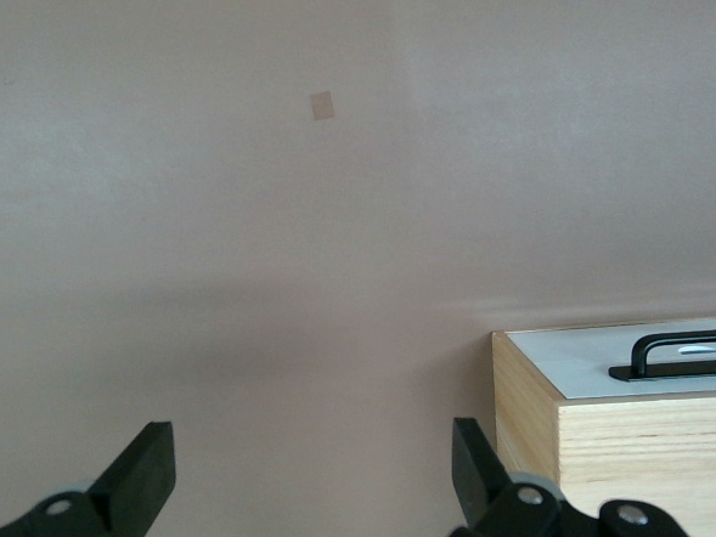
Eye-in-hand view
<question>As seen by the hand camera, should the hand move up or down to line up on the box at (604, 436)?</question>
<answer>down</answer>
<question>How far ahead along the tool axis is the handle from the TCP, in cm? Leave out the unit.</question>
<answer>22.6</answer>
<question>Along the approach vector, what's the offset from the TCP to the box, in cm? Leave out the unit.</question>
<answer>18.5</answer>
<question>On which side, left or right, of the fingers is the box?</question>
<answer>right</answer>
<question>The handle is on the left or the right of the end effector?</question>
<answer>right</answer>
